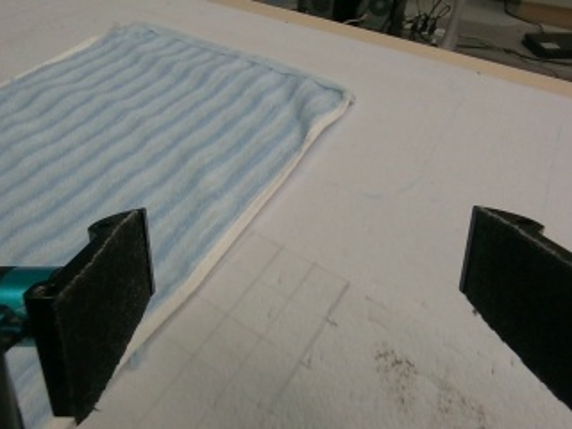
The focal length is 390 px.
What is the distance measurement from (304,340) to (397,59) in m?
0.288

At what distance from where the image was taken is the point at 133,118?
0.925 ft

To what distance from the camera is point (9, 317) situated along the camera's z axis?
0.064 m

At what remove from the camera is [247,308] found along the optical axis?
0.595ft

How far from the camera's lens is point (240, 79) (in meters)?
0.326

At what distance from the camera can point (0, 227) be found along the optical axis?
20.6 cm

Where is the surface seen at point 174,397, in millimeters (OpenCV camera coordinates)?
(-45, 74, 153)

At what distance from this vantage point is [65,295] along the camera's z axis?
0.061 meters

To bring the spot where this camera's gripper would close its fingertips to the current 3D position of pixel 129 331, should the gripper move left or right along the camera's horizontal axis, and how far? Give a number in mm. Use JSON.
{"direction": "left", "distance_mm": 38}

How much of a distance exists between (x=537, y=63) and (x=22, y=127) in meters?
2.020

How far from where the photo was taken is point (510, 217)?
9.1 centimetres

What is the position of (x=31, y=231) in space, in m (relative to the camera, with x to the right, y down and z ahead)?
(-0.140, 0.009, 0.205)

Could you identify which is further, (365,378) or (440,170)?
(440,170)

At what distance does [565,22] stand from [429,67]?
208.5 centimetres

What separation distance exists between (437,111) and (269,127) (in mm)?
131

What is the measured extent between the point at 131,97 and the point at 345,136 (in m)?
0.172

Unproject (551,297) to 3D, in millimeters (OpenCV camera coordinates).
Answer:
(50, 16, 76)

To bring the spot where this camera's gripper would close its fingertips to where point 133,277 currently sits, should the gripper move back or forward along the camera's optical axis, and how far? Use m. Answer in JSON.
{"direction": "back", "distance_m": 0.025}

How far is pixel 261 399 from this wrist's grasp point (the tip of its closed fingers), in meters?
0.079

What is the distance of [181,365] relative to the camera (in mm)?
162

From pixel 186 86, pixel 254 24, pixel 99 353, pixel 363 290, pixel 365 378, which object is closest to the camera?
pixel 99 353

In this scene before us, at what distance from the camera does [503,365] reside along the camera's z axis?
169 millimetres

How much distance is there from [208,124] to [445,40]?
1.707m

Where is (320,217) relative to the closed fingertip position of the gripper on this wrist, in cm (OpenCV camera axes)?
(1.7, -0.7, 11.0)

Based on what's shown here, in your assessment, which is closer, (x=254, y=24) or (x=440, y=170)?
(x=440, y=170)

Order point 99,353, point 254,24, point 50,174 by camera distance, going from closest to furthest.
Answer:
point 99,353 < point 50,174 < point 254,24

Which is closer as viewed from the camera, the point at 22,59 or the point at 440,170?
the point at 440,170
